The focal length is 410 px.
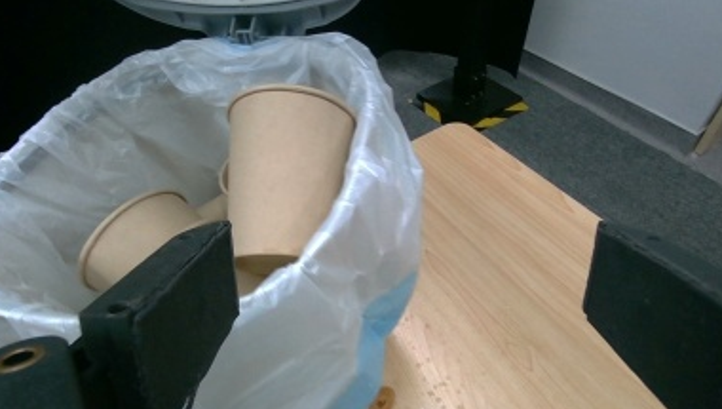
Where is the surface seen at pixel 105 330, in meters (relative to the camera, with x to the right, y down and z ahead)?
(-0.036, 0.018, 0.058)

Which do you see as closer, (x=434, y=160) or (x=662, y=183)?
(x=434, y=160)

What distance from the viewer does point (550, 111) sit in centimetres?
155.2

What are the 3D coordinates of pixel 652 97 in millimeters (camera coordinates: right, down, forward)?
(982, -358, 1354)

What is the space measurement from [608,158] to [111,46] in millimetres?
1542

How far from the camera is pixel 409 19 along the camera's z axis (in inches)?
63.55

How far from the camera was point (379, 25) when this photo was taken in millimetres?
1556

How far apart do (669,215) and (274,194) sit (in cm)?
135.1

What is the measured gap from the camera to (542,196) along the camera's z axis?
477mm

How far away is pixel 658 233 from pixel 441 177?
962 mm

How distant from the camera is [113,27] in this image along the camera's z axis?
112.0 cm

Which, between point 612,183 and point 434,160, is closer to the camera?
point 434,160

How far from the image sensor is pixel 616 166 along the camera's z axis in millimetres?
1315

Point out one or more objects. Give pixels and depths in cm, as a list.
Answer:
- blue hem (375, 350): 22.2 cm

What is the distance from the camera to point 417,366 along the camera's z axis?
0.360 m

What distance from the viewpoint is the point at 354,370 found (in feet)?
0.642

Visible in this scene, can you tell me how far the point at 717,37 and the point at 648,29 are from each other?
186 millimetres

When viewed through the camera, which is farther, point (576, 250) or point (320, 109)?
point (576, 250)
